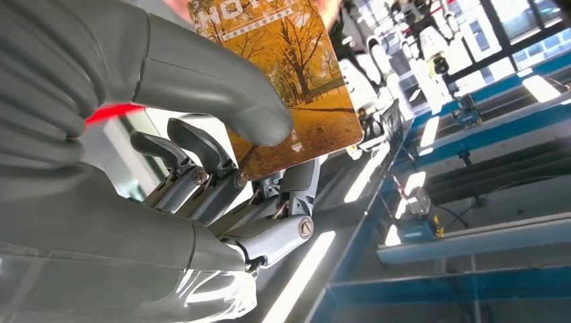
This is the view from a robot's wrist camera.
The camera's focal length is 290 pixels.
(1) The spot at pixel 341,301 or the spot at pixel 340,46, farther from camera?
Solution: The spot at pixel 341,301 is deeper.
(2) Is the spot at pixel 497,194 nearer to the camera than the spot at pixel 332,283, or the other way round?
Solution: It's the spot at pixel 332,283.
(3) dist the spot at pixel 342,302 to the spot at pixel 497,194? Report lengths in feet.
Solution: Just about 6.5 ft.
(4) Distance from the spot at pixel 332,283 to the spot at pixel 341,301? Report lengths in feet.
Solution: Roughly 0.6 ft.
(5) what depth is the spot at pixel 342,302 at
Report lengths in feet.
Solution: Looks like 8.1 ft.
